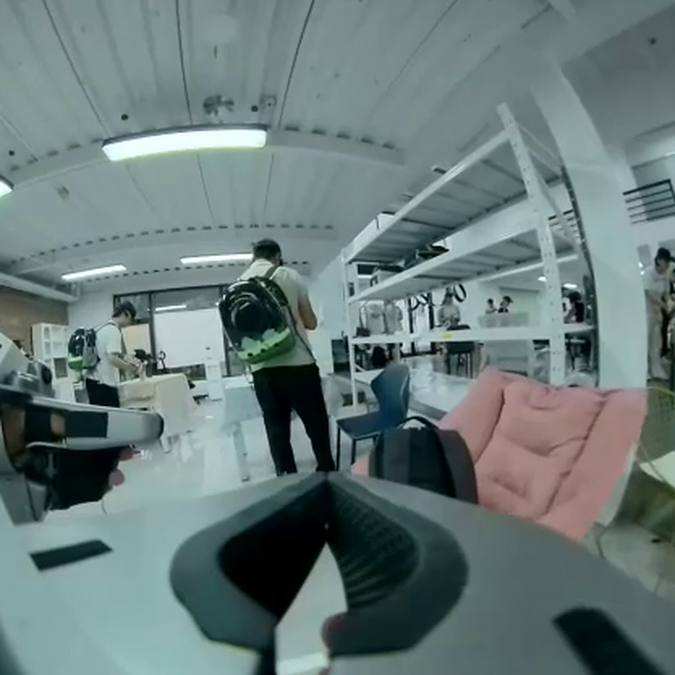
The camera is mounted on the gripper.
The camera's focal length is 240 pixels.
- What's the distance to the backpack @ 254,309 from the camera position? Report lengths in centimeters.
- 108.7 cm.
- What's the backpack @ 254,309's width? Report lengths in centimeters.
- 32.9 cm.
